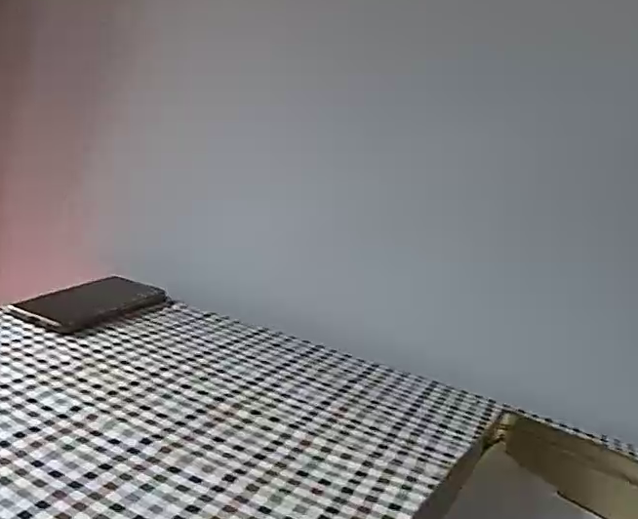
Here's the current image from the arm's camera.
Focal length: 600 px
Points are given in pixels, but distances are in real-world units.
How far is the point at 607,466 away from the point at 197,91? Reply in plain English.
It comes to 20.8 in.

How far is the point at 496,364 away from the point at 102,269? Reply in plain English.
It comes to 17.8 in.

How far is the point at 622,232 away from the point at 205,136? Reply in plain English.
It comes to 16.7 in.

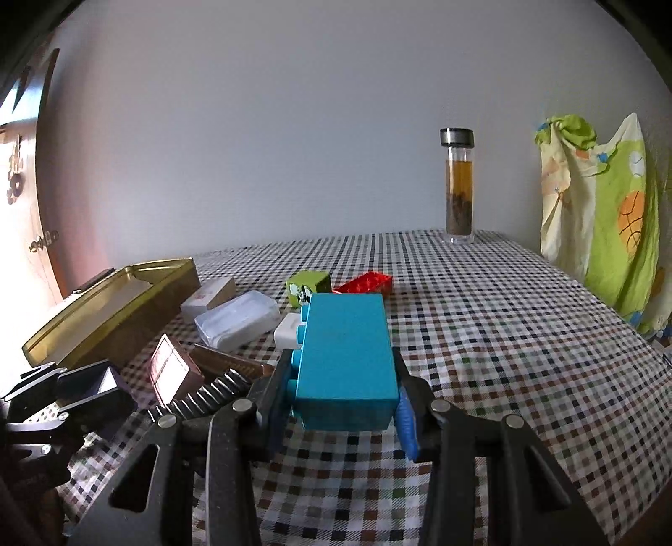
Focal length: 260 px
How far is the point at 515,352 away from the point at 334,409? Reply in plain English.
It comes to 6.9 in.

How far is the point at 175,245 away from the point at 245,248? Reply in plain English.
It comes to 9.2 in.

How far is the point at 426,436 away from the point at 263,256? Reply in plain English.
It comes to 18.1 in.

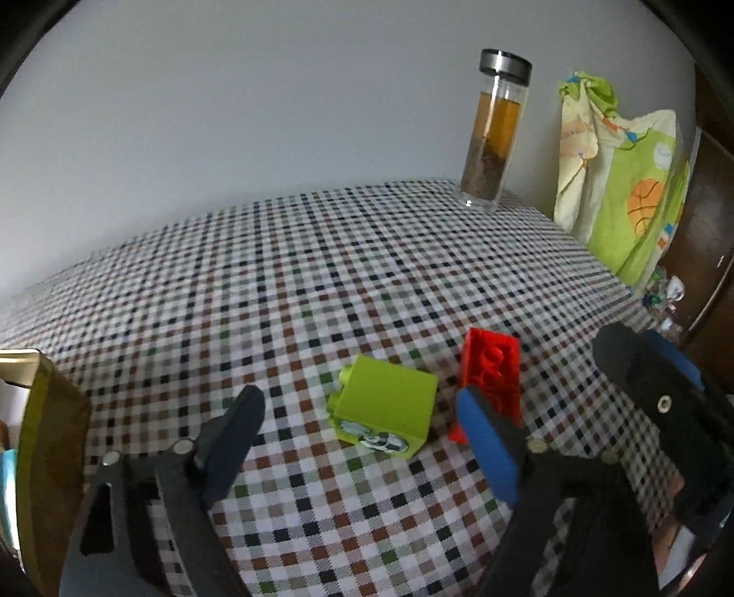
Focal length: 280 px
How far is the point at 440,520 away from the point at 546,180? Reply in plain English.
It comes to 24.9 in.

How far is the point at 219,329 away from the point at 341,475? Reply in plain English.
It comes to 4.6 in.

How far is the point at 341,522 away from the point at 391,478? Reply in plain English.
It comes to 1.2 in.

